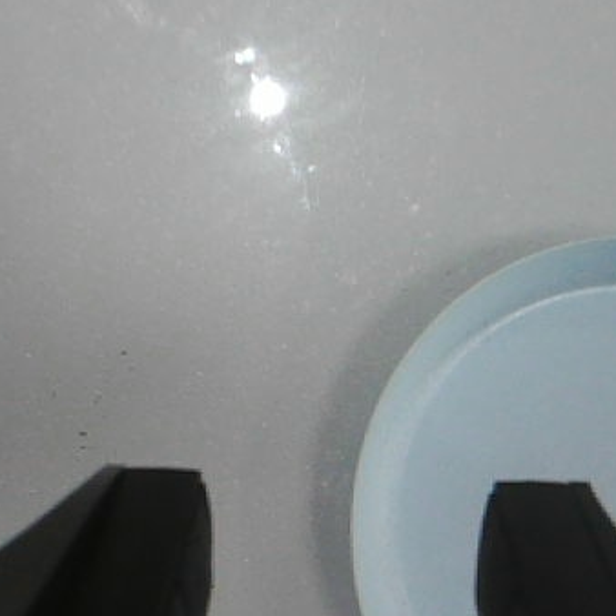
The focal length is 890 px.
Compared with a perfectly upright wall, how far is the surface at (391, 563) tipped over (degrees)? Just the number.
62
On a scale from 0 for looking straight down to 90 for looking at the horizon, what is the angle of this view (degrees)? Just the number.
15
